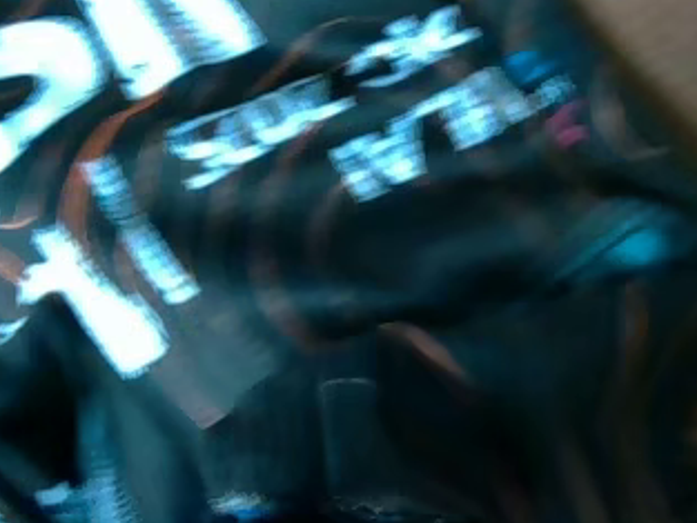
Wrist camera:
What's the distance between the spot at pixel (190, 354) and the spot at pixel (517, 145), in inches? 2.7 in
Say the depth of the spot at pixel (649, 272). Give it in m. 0.117 m
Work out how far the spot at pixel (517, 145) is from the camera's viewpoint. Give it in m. 0.126 m
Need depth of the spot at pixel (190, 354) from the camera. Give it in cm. 12.9 cm
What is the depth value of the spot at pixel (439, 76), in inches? 5.1 in
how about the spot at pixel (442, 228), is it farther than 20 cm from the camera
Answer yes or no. no
